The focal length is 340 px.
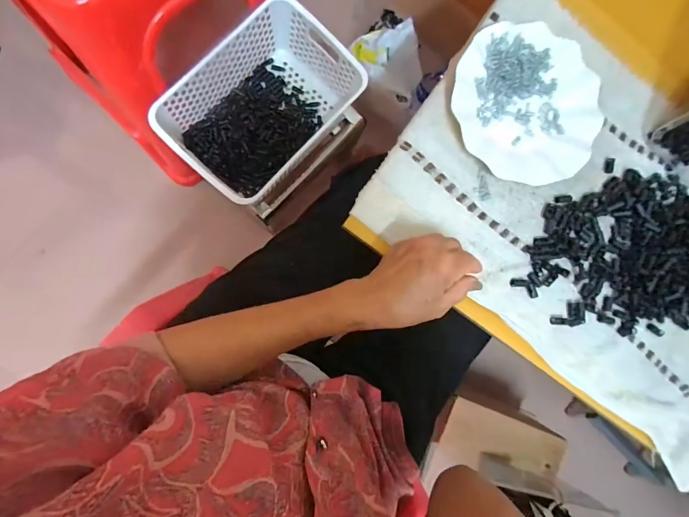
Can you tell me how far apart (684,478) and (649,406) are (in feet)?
0.405

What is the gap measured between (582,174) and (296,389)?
0.428 meters

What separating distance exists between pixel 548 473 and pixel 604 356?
0.432m

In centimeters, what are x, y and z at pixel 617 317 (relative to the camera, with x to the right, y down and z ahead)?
(33.5, 7.2, 42.3)

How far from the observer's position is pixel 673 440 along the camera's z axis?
1.414 feet

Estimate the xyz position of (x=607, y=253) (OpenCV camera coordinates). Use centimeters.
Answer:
(32.2, -0.6, 42.2)

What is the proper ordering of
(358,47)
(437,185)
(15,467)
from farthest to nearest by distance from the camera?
(358,47)
(437,185)
(15,467)

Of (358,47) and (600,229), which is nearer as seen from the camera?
(600,229)

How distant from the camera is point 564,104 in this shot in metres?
0.414

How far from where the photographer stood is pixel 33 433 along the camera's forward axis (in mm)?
177

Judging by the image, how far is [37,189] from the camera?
0.860 metres

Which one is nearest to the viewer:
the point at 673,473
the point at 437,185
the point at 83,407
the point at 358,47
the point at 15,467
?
the point at 15,467

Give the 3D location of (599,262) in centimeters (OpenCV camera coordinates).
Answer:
(31.2, 0.5, 42.1)

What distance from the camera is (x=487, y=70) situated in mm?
398

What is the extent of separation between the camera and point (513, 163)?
40.0 centimetres

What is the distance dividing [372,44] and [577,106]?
591 mm

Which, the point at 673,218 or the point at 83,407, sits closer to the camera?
the point at 83,407

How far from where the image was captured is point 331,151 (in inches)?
27.28

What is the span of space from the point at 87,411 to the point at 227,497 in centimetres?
9.6

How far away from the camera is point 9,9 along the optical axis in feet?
2.335

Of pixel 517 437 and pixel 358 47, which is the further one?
pixel 358 47

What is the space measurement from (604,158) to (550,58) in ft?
0.458

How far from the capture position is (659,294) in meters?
0.416
